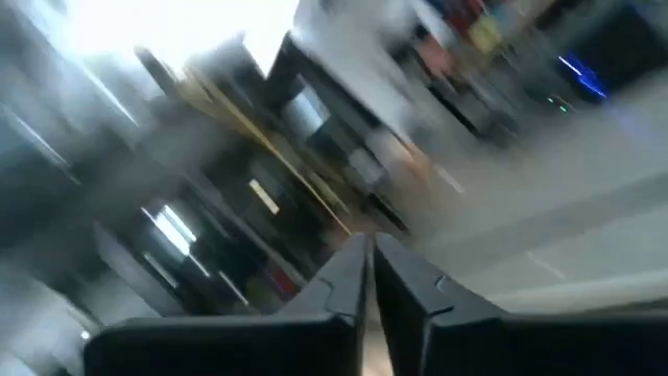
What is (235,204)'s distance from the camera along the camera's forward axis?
3.15 m

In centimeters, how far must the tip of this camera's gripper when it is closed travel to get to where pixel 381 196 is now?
302.9

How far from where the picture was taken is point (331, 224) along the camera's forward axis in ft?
10.62

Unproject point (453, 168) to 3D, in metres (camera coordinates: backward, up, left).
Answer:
(-2.979, 0.184, -0.994)

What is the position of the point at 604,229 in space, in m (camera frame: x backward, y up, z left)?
(-1.479, -0.174, -1.162)

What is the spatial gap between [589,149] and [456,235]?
0.94 m

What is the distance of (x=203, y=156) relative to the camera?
312.3cm

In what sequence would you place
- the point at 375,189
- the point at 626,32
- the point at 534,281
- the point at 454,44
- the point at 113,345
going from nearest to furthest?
1. the point at 113,345
2. the point at 534,281
3. the point at 626,32
4. the point at 454,44
5. the point at 375,189

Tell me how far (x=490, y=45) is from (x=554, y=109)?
0.70 m

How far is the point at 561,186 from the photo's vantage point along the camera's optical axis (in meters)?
1.93

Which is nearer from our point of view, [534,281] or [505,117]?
[534,281]

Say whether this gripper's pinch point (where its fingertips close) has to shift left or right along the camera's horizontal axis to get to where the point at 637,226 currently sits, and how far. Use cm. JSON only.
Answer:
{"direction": "right", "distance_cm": 119.9}

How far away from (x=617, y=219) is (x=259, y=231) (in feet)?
8.54

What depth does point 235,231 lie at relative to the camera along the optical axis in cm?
313.7

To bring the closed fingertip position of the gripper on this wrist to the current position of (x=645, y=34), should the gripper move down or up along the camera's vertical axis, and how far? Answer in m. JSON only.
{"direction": "up", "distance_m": 0.914}

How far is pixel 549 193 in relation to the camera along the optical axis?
195.2 cm

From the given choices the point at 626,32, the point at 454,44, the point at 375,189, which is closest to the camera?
the point at 626,32

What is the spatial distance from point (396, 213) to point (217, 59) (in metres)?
2.14

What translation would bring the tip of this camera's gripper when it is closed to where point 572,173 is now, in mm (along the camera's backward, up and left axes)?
(-1822, 109, -1319)

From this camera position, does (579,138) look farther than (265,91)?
No

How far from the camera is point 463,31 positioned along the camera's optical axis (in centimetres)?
267.6

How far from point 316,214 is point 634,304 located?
2.96 meters

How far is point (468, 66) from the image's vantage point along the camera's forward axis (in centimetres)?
272.4

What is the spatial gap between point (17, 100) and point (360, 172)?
271.5 cm

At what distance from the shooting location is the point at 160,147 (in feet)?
10.01

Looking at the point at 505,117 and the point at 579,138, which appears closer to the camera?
the point at 579,138

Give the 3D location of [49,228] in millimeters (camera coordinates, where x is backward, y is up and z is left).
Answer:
(-2830, -324, 2441)
